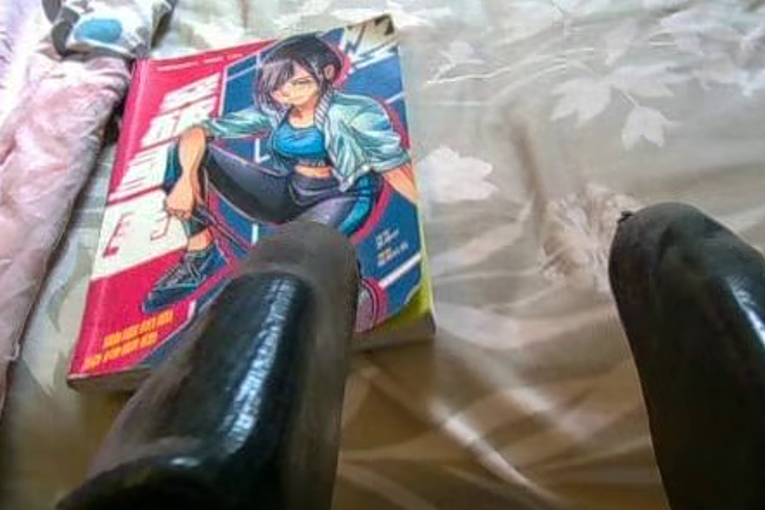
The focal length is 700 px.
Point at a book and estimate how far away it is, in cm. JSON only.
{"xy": [246, 140], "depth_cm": 33.9}
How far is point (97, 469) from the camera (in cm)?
6.1
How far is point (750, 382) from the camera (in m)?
0.062
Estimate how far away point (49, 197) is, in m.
0.314
